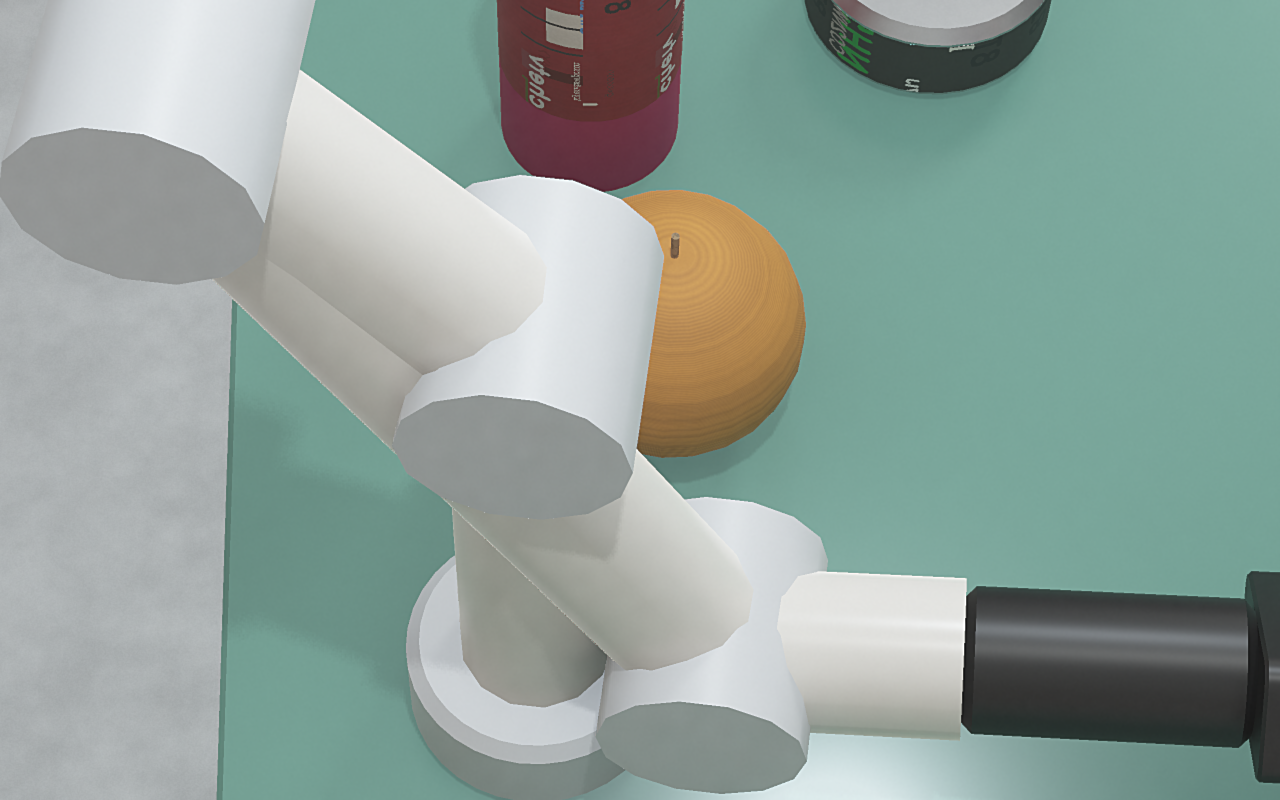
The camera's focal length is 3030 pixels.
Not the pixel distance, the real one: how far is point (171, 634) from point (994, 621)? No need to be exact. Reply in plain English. That's roughly 927 mm.
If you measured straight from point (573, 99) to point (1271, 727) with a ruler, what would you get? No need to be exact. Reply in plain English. roughly 309 mm
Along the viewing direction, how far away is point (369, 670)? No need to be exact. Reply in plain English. That's 917 mm.
